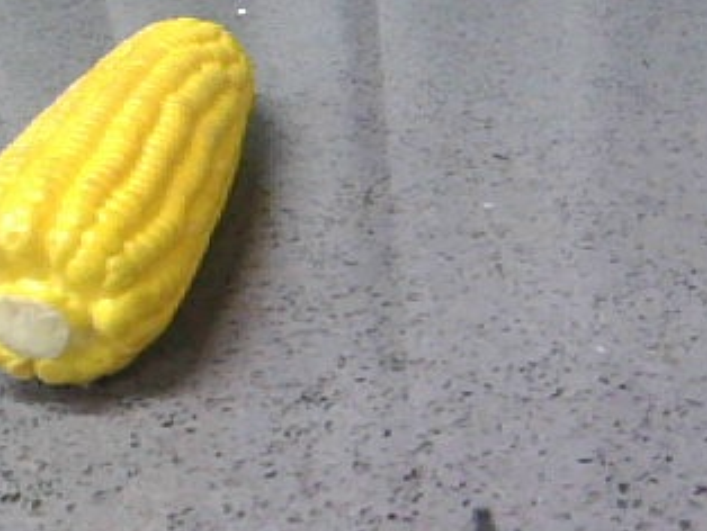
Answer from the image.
Looking at this photo, would you say pixel <111, 39> is nearer to the camera than pixel <665, 118>?
Nope.
Using depth, how far is pixel <88, 347> from pixel <665, 118>? A rough figure will do.
~21 cm
Could you check if pixel <593, 237> is closer to the camera than 60 cm?
Yep.
Distance of pixel <663, 363> from the lens? A rough figure will do.
Roughly 24 cm.
quick q: pixel <88, 347> farther from cam than pixel <548, 156>?
Nope.
